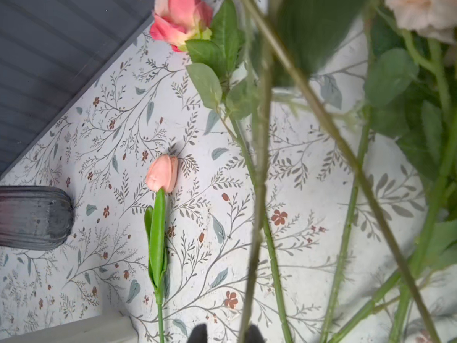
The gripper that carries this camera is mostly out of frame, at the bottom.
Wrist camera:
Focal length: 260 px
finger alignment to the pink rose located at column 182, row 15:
left: 4.3cm and up: 12.4cm
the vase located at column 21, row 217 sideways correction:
left: 29.9cm
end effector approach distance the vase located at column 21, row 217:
26.8cm
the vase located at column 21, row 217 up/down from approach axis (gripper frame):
down: 11.5cm
